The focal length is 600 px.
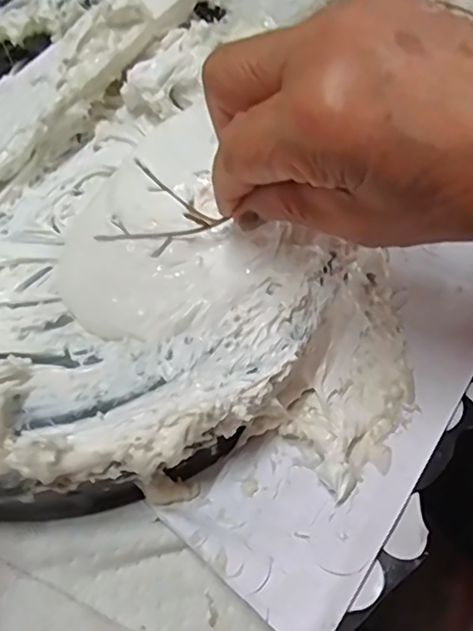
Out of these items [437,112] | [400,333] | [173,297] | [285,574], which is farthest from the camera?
[400,333]

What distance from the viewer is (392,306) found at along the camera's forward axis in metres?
0.292

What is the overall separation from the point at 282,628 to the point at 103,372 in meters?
0.120

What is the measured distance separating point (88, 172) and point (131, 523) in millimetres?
168

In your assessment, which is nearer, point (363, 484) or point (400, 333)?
point (363, 484)

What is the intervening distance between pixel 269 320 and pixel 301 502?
78mm

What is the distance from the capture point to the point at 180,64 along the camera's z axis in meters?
0.313

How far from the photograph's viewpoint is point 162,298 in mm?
250

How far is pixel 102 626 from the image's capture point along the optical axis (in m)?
0.233

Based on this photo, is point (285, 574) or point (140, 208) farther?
point (140, 208)

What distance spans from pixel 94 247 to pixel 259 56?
11.3 cm

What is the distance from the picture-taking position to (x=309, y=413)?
26.9cm

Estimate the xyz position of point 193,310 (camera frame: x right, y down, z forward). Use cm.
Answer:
(-1.7, -0.2, 24.8)

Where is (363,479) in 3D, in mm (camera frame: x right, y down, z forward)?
(54, 70, 249)

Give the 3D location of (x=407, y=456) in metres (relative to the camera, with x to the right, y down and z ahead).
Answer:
(0.074, 0.061, 0.256)

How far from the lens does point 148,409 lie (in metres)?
0.233

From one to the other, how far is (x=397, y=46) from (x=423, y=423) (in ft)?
0.510

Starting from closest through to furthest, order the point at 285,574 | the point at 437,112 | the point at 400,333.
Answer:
the point at 437,112, the point at 285,574, the point at 400,333

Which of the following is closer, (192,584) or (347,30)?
(347,30)

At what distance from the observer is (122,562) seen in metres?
0.245

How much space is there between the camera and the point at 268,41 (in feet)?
0.645

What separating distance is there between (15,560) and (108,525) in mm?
39

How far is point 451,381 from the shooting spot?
272 millimetres
